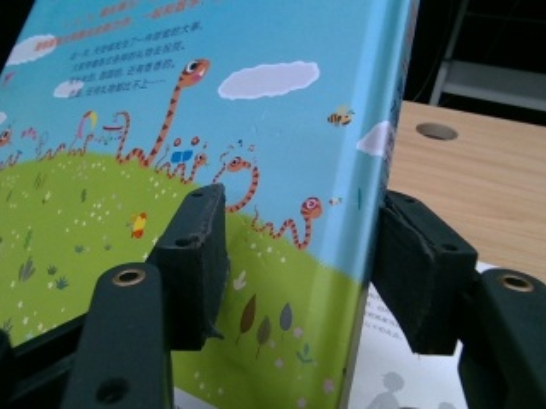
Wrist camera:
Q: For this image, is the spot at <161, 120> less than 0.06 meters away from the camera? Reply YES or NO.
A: NO
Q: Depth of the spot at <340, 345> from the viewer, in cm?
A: 7.9 centimeters
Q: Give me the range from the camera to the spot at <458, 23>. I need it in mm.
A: 1545 millimeters
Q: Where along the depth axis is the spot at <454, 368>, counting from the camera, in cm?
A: 16.7 centimeters
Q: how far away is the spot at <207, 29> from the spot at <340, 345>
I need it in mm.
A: 134 millimeters
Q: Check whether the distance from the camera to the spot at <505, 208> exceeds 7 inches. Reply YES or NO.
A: YES
